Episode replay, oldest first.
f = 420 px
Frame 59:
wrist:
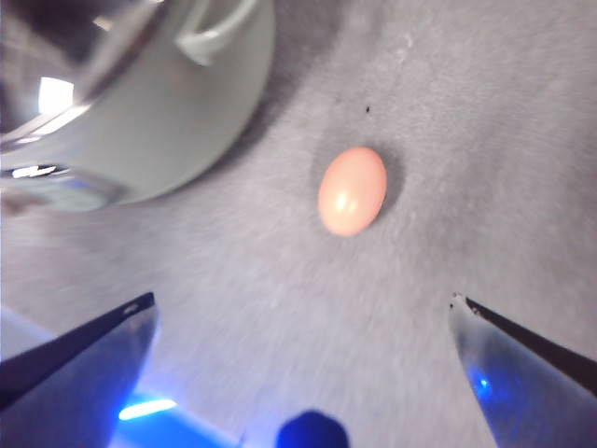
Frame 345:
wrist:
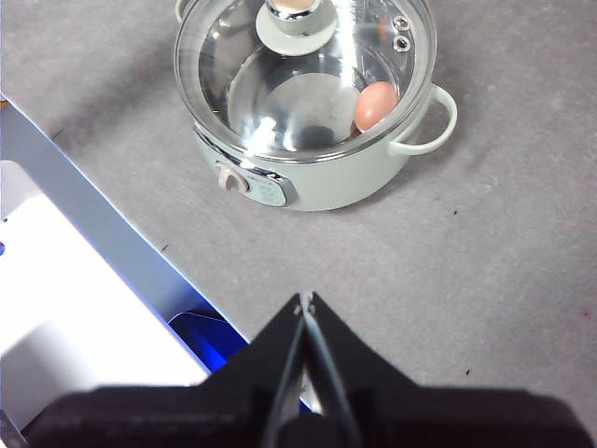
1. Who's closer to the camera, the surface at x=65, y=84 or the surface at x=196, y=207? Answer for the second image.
The surface at x=196, y=207.
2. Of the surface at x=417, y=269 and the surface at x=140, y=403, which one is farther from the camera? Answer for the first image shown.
the surface at x=417, y=269
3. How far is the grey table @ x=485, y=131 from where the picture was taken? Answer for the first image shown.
Roughly 288 millimetres.
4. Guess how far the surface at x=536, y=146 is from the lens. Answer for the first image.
Somewhere near 278 millimetres.
